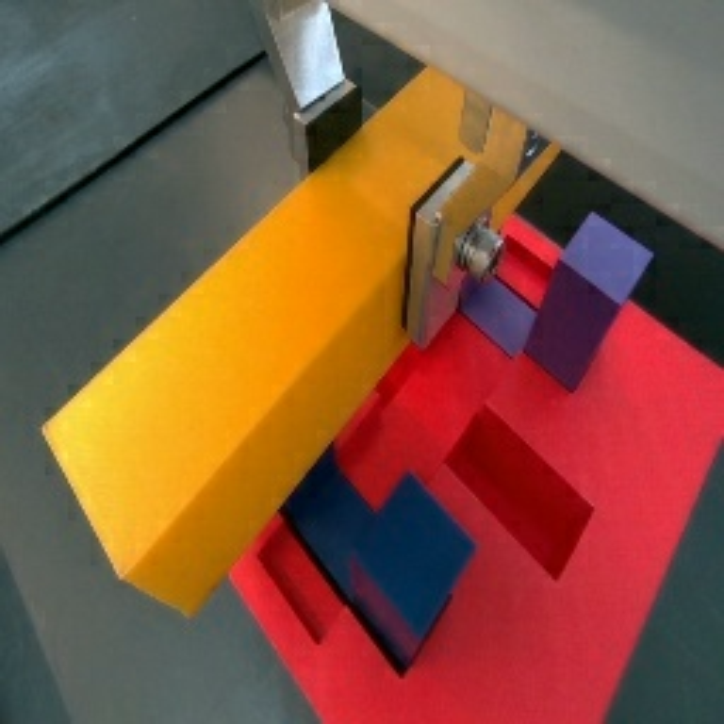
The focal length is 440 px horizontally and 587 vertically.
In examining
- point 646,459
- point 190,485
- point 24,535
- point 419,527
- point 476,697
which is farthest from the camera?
point 24,535

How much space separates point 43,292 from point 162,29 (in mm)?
212

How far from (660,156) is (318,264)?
0.078m

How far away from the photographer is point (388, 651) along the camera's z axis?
185mm

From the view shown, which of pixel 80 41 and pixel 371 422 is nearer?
pixel 371 422

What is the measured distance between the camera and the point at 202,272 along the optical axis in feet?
1.109

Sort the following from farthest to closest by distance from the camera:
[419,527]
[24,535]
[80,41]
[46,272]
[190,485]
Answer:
[80,41], [46,272], [24,535], [419,527], [190,485]

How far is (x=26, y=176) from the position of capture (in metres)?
0.360

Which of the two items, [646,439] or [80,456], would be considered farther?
[646,439]

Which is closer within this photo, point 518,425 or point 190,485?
point 190,485

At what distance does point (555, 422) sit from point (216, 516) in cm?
18.1

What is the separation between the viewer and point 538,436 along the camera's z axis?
218 millimetres

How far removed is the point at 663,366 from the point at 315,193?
0.684 feet

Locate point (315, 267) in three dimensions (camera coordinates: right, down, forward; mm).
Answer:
(-10, -18, 114)

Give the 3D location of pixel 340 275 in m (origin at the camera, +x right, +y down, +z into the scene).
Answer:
(-0.003, -0.017, 0.113)

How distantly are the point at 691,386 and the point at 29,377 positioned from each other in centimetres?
40.7

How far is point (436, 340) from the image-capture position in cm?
25.4

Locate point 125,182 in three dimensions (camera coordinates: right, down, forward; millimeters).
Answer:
(-200, -118, 384)

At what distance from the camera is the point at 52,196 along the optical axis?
0.369m

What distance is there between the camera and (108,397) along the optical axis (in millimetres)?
94

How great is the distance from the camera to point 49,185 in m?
0.368

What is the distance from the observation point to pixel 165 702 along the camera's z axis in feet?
0.728

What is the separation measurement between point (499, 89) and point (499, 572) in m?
0.167
